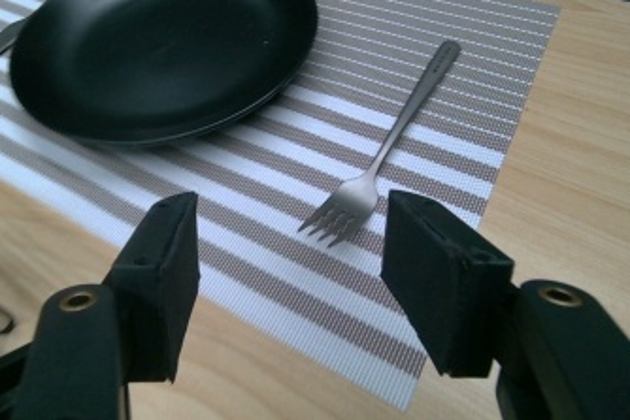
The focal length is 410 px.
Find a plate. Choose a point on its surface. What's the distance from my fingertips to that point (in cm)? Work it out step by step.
Where the fingertips would meet: pixel (290, 217), depth ≈ 11.2 cm
Plate: pixel (157, 49), depth ≈ 29.6 cm
Forward = object depth − fingertip depth = 29.6 − 11.2 = 18.4 cm
Right of the fingertips ≈ -8.1 cm
Down from the fingertips ≈ -11.1 cm
Total distance = √(forward² + right² + down²) = √(18.4² + (-8.1)² + (-11.1)²) = 23.0 cm
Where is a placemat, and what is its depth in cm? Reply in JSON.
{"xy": [265, 168], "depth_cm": 24.0}
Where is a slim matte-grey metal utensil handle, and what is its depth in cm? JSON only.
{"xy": [446, 55], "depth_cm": 27.0}
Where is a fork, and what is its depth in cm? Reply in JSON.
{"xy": [340, 217], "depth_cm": 21.8}
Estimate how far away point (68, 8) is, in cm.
31.4
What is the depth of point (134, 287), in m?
0.07
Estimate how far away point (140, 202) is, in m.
0.24
